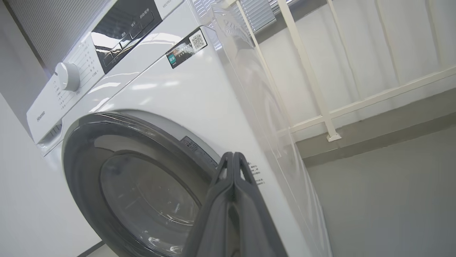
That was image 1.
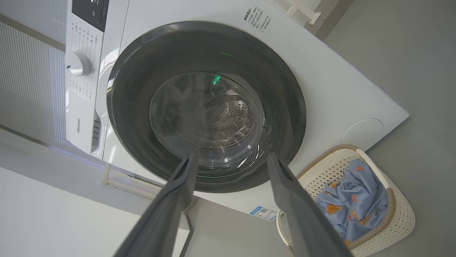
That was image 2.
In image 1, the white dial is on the left.
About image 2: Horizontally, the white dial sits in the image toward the left.
